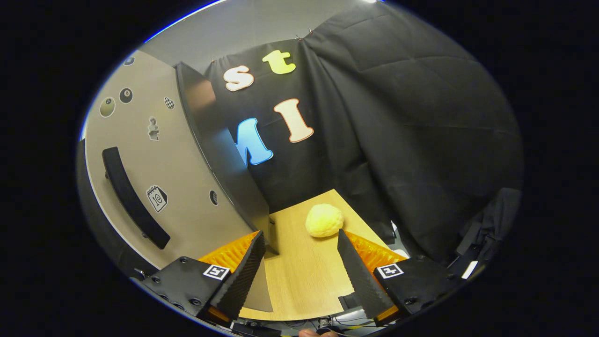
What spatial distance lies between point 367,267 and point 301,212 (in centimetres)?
75.9

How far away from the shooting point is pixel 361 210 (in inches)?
37.08

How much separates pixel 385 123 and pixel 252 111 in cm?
73.1

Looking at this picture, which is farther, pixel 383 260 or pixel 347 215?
pixel 347 215

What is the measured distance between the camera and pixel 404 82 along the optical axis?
408 mm

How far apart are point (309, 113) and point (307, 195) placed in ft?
1.937

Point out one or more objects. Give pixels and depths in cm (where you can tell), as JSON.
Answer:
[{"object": "cabinet door", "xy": [155, 187]}, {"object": "yellow fuzzy ball", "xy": [323, 220], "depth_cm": 55.9}]

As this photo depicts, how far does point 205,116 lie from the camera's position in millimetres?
396

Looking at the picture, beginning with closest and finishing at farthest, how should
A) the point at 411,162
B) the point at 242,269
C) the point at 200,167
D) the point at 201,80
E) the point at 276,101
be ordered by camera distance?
1. the point at 242,269
2. the point at 200,167
3. the point at 201,80
4. the point at 411,162
5. the point at 276,101

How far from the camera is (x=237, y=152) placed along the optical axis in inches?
25.47

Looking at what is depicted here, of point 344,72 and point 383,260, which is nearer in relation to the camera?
point 383,260

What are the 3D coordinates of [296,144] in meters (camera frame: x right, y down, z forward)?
(-0.024, -0.187, 0.879)

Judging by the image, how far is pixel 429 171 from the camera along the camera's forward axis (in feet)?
1.627

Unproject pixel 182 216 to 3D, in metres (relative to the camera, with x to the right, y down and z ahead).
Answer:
(-0.213, 0.090, 0.197)

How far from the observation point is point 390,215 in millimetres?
805

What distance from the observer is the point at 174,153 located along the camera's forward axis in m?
0.230

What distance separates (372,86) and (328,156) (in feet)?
1.748

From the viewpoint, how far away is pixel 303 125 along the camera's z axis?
86.0 cm
